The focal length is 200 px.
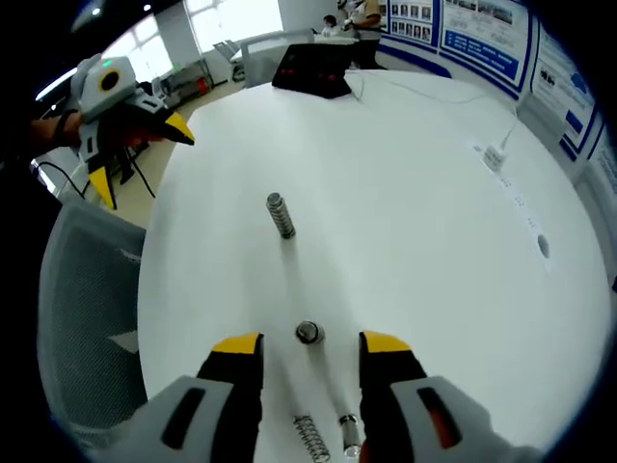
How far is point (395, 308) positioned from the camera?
0.161 meters

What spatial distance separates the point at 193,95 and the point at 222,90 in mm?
801

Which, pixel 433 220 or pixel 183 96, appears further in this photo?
pixel 183 96

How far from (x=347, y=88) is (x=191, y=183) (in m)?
0.379

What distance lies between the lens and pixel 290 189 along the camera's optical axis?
0.781ft

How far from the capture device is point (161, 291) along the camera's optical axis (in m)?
0.191

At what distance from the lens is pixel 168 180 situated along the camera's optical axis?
0.292 metres

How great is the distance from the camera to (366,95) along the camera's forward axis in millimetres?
364

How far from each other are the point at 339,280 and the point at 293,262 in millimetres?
47

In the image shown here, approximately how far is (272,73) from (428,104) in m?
1.021

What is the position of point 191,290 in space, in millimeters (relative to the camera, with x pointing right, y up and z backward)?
(-131, -56, -188)

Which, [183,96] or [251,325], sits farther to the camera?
[183,96]

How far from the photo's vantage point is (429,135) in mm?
275

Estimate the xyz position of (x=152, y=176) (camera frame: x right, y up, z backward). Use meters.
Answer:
(-1.824, 0.722, -1.714)

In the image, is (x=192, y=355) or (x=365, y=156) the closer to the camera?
(x=192, y=355)

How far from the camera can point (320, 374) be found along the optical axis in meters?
0.141

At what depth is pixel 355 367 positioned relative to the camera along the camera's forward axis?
14.1cm
